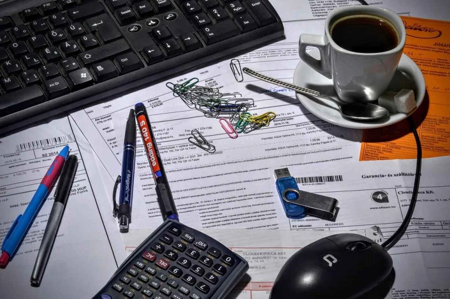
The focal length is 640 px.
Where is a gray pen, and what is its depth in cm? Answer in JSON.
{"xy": [55, 218], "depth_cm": 55.2}
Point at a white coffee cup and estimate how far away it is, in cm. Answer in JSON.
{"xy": [354, 63], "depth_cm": 55.1}
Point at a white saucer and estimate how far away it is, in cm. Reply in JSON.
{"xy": [332, 110], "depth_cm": 59.8}
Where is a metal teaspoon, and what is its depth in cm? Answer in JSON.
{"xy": [343, 108], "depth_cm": 59.2}
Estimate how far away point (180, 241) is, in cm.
52.3
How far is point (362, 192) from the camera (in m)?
0.56
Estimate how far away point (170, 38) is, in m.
0.63
